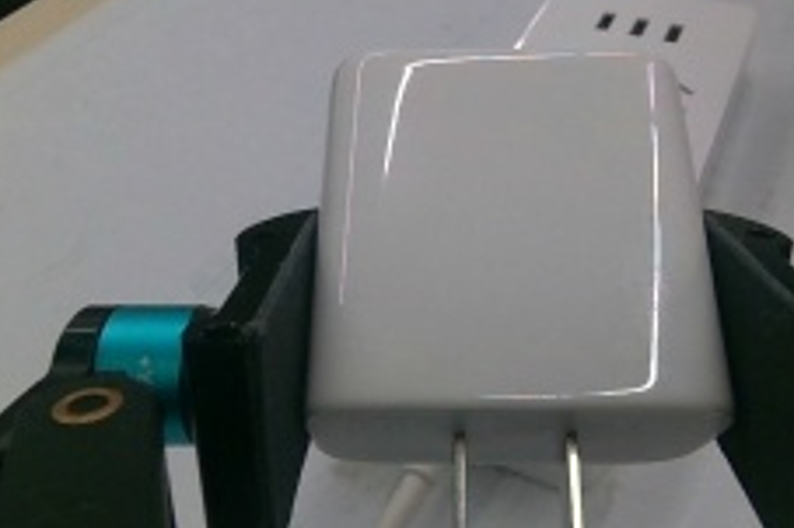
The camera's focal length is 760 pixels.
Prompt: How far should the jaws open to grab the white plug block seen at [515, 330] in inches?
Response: 1.9 inches

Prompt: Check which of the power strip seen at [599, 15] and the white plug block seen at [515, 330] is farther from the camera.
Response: The power strip

